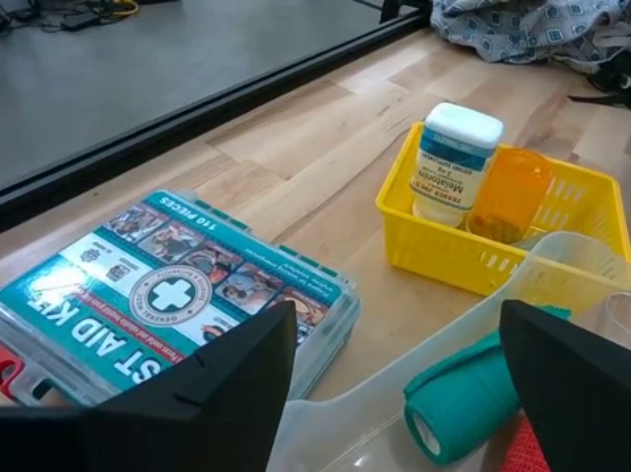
[request] Shift needed to aim at the white bottle at (462,132), excluding any forward motion? Tell me briefly.
[reply] 2.0 in right and 1.1 in up should do it.
[request] I need to know whether the orange bottle at (515,185) is less than 5 in from the hand's fingertips. Yes or no?
[reply] no
[request] How far apart are the fingertips and the teal roll? Tell me briefly.
[reply] Approximately 4.4 in.
[request] Is 10 in more than the distance from the fingertips to the small yellow basket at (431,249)? Yes or no?
[reply] yes
[request] if the hand moves 10 in straight ahead, does it still fall short of the white bottle at (462,132)
Yes or no?
[reply] no
